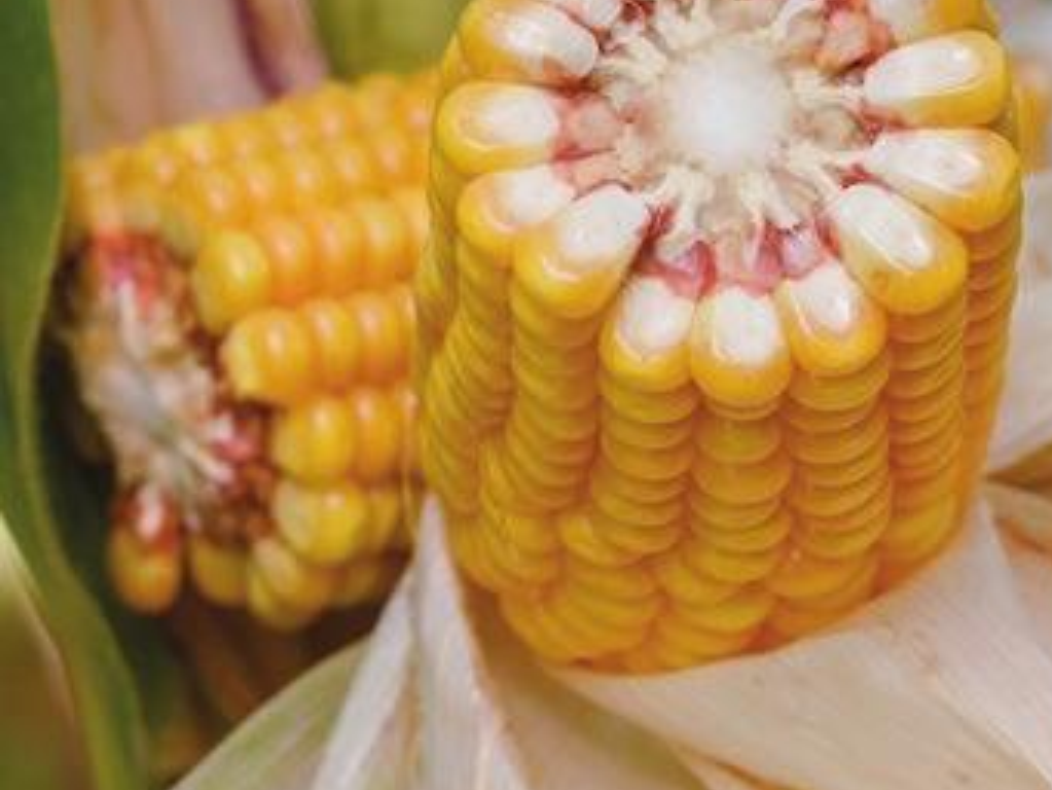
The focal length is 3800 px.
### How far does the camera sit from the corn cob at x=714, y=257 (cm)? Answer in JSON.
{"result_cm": 29.4}

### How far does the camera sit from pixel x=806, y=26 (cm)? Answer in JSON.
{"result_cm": 29.9}

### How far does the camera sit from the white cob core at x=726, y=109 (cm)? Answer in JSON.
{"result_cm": 29.5}

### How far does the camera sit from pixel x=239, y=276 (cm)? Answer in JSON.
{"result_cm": 34.9}

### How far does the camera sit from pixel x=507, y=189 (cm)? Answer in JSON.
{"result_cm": 29.4}

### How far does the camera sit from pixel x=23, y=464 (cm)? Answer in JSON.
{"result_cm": 35.2}

